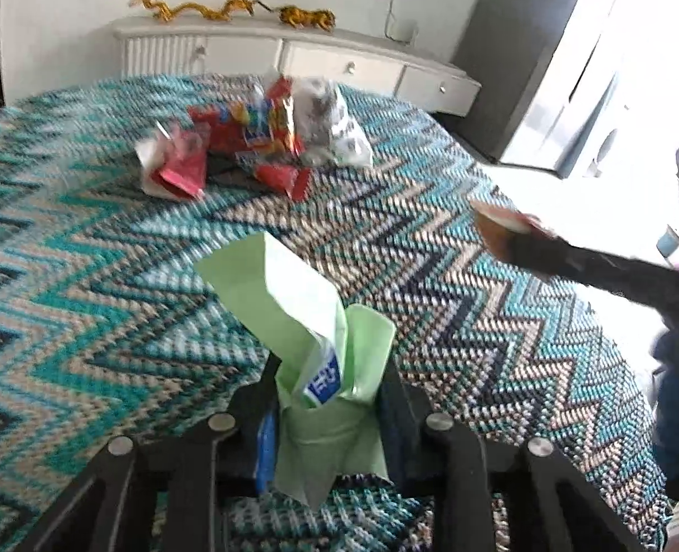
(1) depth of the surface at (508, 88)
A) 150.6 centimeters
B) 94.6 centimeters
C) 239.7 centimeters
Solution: A) 150.6 centimeters
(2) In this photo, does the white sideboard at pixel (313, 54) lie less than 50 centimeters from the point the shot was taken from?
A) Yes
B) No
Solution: B) No
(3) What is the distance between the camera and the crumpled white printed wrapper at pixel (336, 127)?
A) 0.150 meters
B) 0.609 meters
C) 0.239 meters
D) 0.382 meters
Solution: C) 0.239 meters
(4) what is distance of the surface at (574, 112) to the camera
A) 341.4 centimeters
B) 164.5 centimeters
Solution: B) 164.5 centimeters
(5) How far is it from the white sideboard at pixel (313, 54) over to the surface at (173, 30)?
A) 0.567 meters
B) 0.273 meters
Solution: A) 0.567 meters
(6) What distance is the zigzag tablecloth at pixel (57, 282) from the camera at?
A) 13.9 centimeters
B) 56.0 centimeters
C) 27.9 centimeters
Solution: A) 13.9 centimeters
